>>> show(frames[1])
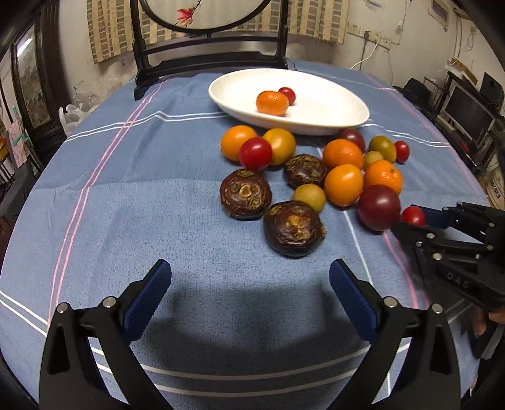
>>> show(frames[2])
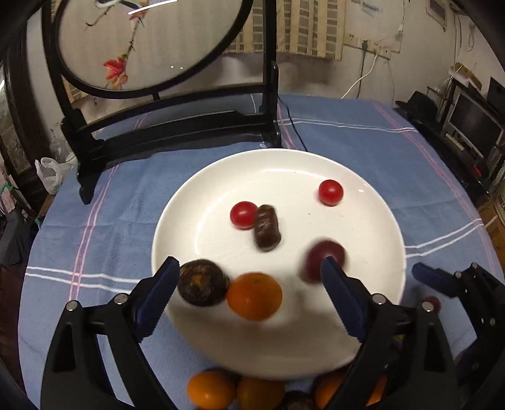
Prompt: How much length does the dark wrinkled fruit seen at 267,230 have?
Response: 43 millimeters

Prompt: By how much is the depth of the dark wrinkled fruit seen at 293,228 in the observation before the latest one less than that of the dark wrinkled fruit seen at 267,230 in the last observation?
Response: 42 millimeters

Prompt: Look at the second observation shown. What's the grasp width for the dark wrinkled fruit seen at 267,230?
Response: 23 millimeters

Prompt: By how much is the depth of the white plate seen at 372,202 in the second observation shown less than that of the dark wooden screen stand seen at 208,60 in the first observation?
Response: 155 millimeters

